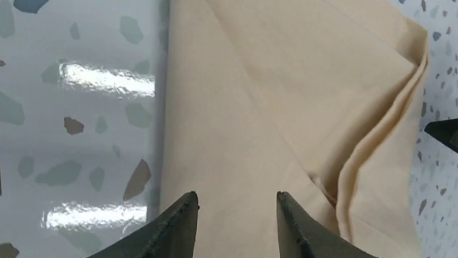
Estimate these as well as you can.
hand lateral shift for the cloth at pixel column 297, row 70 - 4.2 cm right.
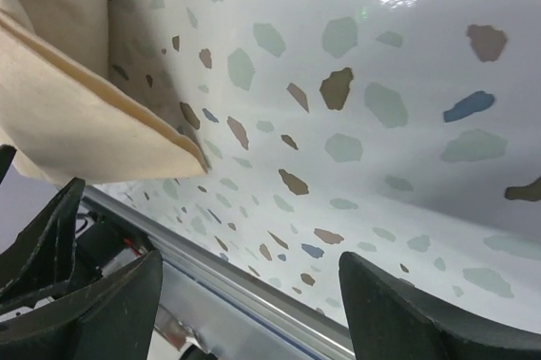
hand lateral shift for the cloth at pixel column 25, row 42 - 10.2 cm left.
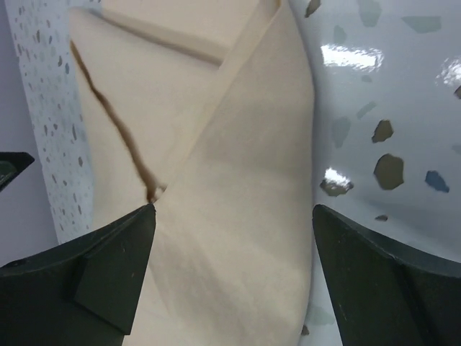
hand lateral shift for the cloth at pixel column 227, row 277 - 0.5 cm left.
